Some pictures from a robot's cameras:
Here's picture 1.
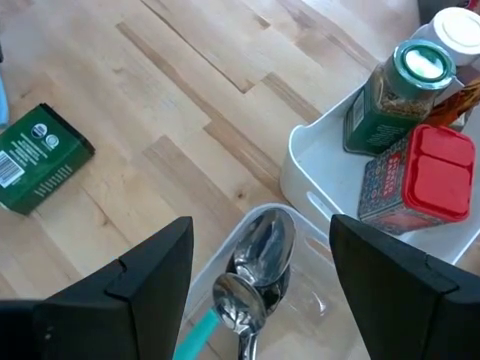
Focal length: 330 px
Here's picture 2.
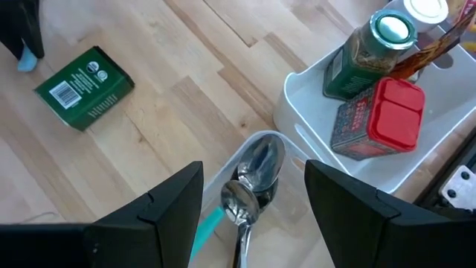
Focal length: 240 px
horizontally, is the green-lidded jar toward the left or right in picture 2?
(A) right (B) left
A
